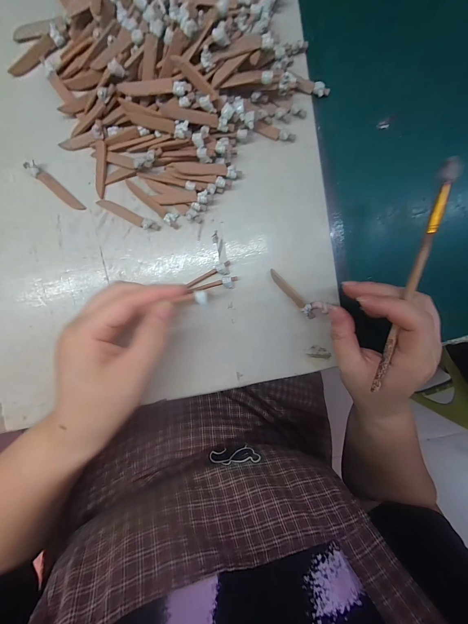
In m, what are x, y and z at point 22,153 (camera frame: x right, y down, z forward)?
(-0.188, -0.141, 0.231)

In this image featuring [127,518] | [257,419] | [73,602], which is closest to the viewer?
[73,602]

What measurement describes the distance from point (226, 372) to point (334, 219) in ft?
0.584

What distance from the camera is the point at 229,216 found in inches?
9.50

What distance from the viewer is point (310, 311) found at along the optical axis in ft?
0.819

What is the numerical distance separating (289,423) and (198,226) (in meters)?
0.304

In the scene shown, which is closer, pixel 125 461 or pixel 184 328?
pixel 184 328

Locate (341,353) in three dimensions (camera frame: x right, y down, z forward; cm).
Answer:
(9.2, 3.6, 22.2)

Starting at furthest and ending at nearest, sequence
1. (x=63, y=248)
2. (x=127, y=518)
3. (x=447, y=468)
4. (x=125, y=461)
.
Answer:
(x=447, y=468) → (x=125, y=461) → (x=63, y=248) → (x=127, y=518)

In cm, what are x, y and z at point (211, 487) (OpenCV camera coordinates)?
(-2.0, 16.0, 23.6)

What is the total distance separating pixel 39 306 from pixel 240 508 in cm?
25.9

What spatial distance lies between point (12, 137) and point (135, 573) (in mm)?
358

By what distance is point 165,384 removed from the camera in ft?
0.821

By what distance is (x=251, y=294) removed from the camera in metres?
0.249

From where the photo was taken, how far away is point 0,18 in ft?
0.737

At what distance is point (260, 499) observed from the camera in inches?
8.97

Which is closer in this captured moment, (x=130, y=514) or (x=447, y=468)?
(x=130, y=514)

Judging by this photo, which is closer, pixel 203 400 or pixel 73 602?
pixel 73 602

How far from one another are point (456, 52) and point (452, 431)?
4.681 ft

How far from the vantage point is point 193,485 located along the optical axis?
0.236m

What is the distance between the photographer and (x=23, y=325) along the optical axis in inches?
9.82

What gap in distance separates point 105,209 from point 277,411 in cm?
33.6

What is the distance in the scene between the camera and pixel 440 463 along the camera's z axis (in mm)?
1243
